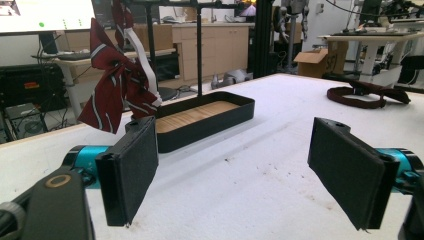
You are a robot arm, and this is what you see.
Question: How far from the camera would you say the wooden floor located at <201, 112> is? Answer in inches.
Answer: 15.6in

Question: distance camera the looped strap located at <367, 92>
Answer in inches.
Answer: 18.8in

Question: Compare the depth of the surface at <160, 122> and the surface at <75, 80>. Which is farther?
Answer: the surface at <75, 80>

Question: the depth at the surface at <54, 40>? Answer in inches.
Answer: 57.7in

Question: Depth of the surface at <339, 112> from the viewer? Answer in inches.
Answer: 16.0in

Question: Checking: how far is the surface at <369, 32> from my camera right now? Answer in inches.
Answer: 76.6in

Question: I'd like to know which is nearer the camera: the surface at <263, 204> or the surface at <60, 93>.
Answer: the surface at <263, 204>

